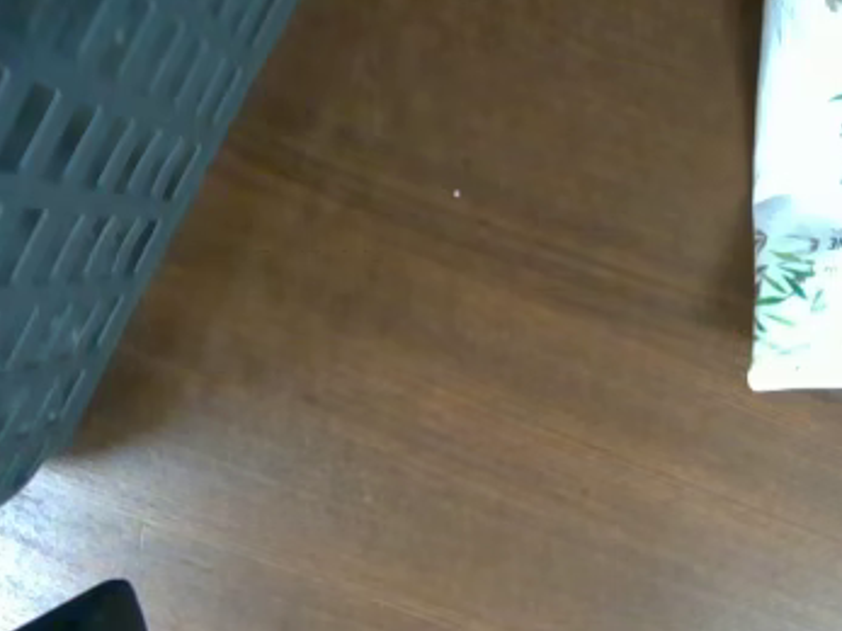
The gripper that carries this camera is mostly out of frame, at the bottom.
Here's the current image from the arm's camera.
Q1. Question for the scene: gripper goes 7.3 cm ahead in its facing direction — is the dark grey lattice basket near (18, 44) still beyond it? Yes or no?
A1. Yes.

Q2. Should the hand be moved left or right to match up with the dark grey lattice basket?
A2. The answer is left.

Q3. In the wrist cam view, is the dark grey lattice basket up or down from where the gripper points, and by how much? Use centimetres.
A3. Approximately 5 cm up.

